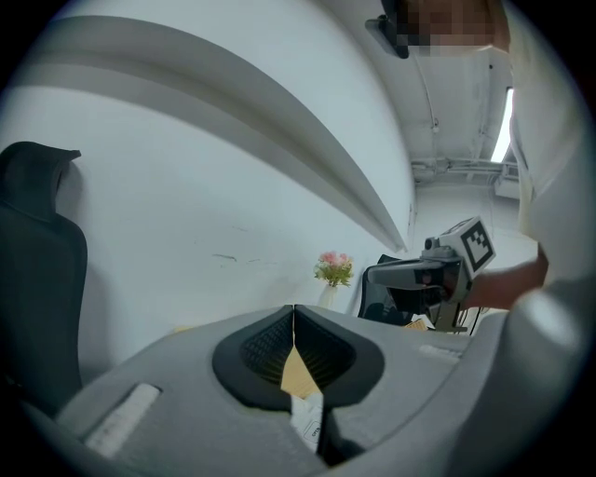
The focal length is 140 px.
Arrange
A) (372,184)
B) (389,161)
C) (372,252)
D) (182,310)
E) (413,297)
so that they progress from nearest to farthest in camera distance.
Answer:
1. (413,297)
2. (182,310)
3. (372,184)
4. (389,161)
5. (372,252)

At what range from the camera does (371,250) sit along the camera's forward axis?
124.7 centimetres

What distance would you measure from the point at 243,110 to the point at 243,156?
0.173m

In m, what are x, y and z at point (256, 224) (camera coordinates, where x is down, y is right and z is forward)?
(-0.040, -0.139, 0.474)

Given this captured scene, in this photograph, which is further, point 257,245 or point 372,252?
point 372,252

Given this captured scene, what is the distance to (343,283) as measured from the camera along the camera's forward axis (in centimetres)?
52.9

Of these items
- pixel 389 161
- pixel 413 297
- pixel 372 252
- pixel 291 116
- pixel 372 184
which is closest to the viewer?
pixel 413 297

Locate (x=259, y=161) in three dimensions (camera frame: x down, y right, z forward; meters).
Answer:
(-0.260, -0.130, 0.444)

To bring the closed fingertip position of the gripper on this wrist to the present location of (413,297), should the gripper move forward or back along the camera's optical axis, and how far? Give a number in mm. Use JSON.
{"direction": "forward", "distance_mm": 60}

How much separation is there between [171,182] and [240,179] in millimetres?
203

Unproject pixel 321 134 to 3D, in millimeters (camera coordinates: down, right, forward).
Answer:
(-374, 91, 444)

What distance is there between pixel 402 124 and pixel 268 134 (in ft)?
7.932

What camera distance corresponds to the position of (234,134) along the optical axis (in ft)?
1.211

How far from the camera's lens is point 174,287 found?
1.047ft

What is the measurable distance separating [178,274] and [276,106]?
59.5 cm

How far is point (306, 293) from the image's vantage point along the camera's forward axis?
0.699 meters

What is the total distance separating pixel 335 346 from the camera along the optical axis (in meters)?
0.060

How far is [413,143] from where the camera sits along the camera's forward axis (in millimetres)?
1730

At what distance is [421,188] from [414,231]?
1.090m

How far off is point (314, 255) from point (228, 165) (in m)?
0.537

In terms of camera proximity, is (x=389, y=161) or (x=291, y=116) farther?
(x=389, y=161)

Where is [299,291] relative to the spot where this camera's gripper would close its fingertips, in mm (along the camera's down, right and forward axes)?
(214, 4, 551)

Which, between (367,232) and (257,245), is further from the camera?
(367,232)

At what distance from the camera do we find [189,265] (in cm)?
34.6

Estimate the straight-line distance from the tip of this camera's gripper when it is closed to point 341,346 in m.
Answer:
0.054

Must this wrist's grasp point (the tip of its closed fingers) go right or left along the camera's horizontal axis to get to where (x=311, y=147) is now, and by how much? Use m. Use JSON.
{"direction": "right", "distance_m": 0.054}

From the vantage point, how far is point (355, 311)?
1.238 m
